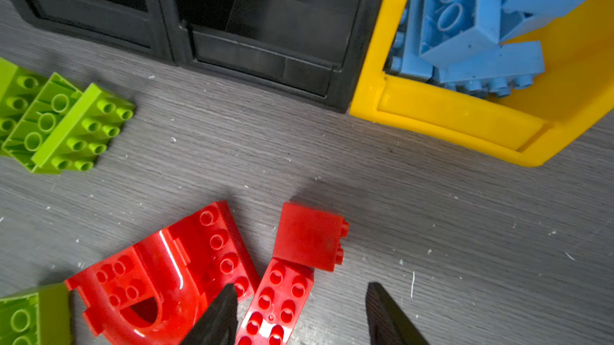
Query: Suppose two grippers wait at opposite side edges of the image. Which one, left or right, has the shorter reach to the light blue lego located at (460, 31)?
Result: right
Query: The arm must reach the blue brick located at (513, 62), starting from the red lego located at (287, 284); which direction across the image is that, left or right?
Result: right
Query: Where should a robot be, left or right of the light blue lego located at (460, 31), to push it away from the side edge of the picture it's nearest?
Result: right
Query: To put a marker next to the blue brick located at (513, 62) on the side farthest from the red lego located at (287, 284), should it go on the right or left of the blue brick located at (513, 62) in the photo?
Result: right
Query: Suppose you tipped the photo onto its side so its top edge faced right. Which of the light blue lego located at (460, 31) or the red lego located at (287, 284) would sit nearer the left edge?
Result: the red lego
